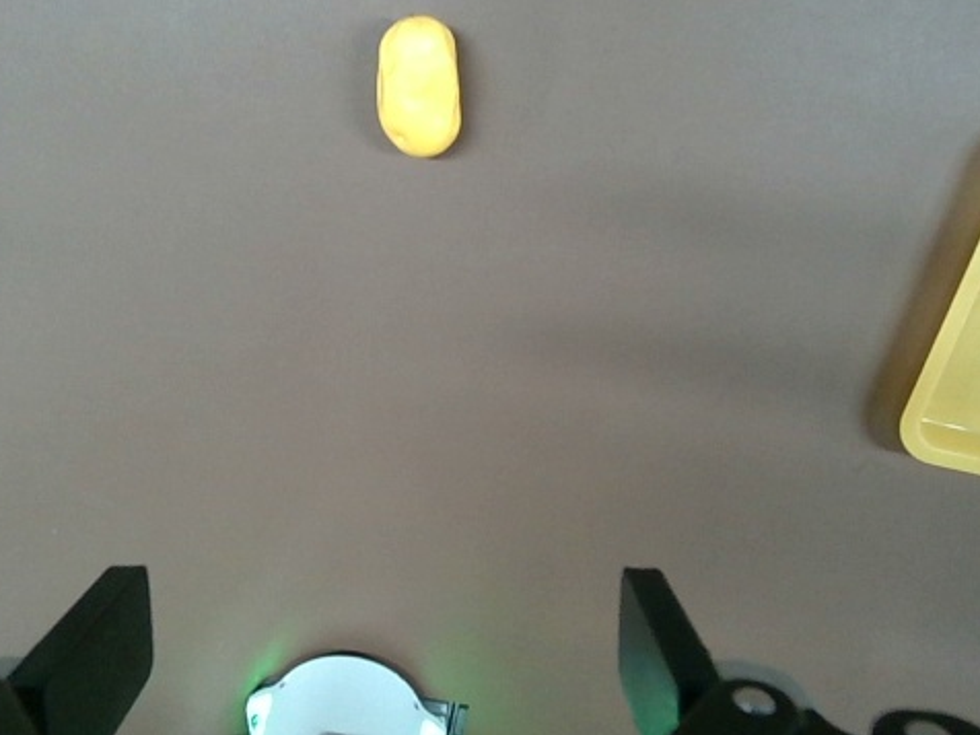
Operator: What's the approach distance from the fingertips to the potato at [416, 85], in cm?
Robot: approximately 36.4 cm
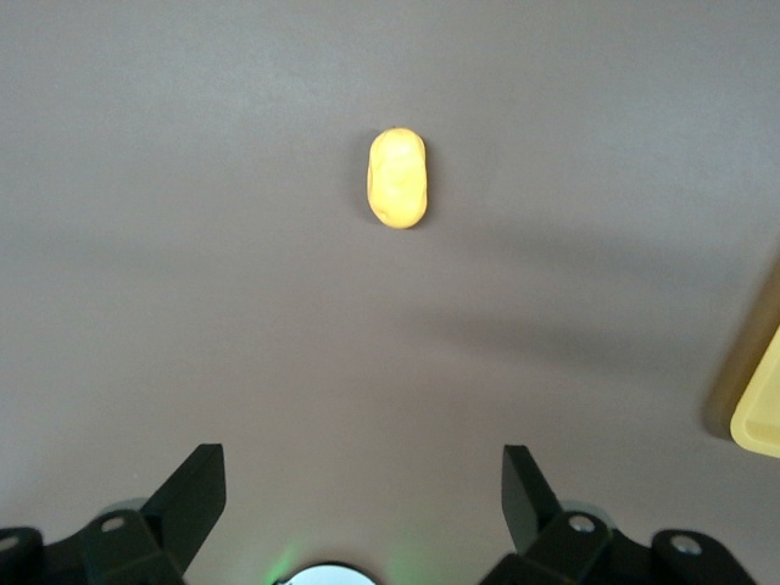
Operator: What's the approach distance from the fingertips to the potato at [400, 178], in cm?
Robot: approximately 26.1 cm
